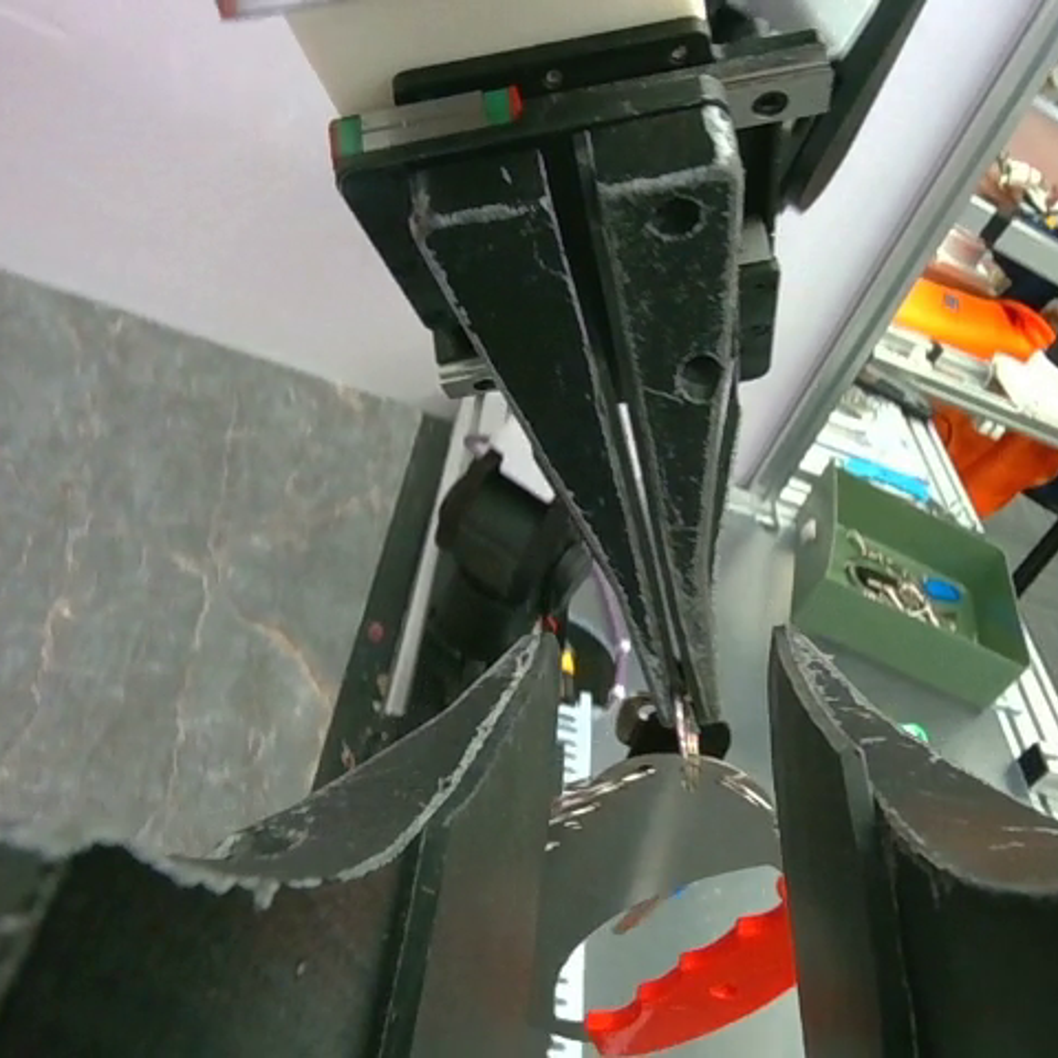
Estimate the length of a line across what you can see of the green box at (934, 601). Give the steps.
Physical size: about 21.8 cm
Endpoints: (799, 540), (1026, 642)
Apparent size = sqrt((1026 - 799)^2 + (642 - 540)^2) = 249 px
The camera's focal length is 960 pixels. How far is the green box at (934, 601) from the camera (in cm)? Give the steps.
Distance = focal length * physical size / apparent size = 960 * 21.8 / 249 = 84.0 cm
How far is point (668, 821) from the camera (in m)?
0.207
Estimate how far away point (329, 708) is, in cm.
54.6
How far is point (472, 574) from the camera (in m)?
0.551
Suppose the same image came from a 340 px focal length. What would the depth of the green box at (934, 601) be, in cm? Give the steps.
Distance = focal length * physical size / apparent size = 340 * 21.8 / 249 = 29.8 cm
